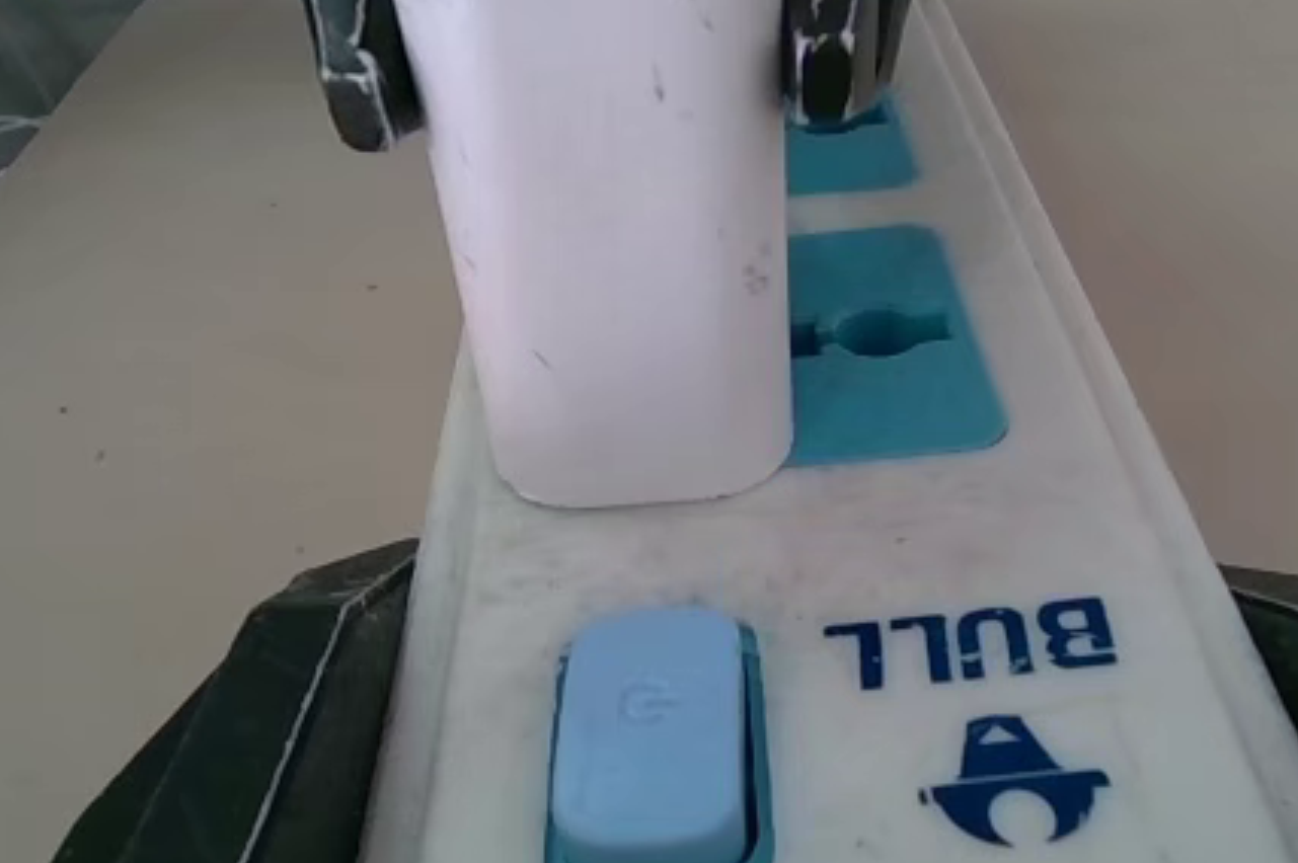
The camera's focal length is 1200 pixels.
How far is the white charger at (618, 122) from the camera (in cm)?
7.4
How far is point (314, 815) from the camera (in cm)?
6.7
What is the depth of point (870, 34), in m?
0.073
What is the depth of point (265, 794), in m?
0.065
